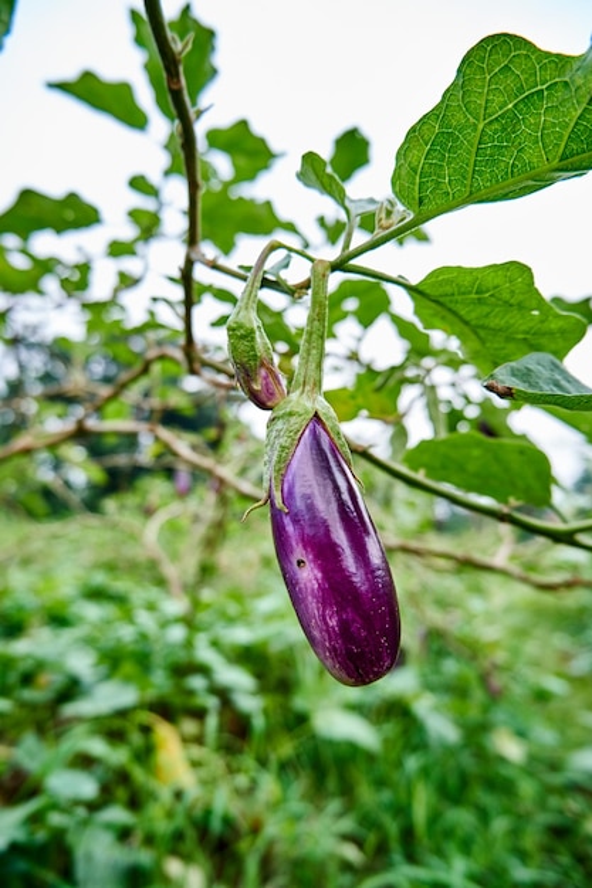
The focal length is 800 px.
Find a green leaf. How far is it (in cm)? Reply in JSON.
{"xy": [494, 314], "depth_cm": 38.8}
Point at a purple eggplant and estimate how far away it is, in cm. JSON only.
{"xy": [335, 562], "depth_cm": 30.5}
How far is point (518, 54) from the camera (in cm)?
29.6
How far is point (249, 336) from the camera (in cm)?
32.7
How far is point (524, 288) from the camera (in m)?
0.372
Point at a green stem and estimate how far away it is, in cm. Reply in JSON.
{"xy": [314, 335], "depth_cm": 32.8}
